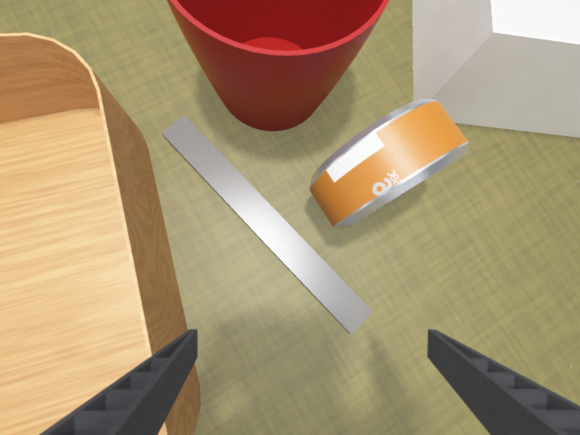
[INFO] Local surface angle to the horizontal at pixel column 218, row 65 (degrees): 83°
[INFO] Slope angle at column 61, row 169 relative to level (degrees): 0°
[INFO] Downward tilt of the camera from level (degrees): 77°
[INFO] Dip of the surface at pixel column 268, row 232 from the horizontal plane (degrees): 0°
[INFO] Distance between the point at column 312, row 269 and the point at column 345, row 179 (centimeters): 7 cm
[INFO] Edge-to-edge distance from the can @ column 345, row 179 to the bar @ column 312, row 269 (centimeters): 2 cm
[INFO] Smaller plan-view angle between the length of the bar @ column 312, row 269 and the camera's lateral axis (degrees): 46°
